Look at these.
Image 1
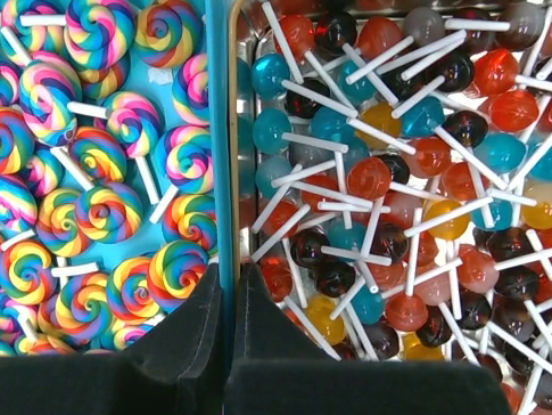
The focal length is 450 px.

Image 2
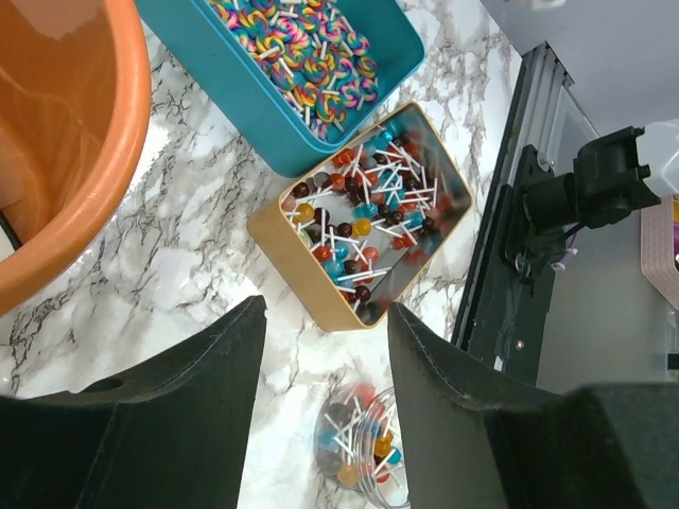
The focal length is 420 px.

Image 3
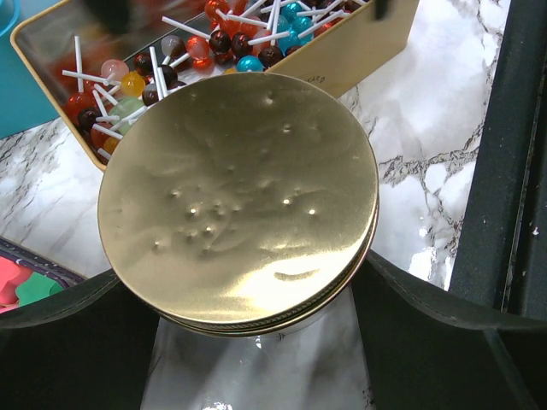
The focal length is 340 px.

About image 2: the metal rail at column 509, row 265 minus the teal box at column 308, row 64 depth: 14.5 cm
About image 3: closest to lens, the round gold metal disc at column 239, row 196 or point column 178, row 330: The round gold metal disc at column 239, row 196
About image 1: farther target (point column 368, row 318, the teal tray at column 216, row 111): Point column 368, row 318
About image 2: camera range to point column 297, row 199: 31.6 cm
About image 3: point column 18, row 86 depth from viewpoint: 18.2 cm
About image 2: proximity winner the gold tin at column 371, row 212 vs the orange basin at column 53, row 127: The orange basin
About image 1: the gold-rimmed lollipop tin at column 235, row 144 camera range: 12.5 cm
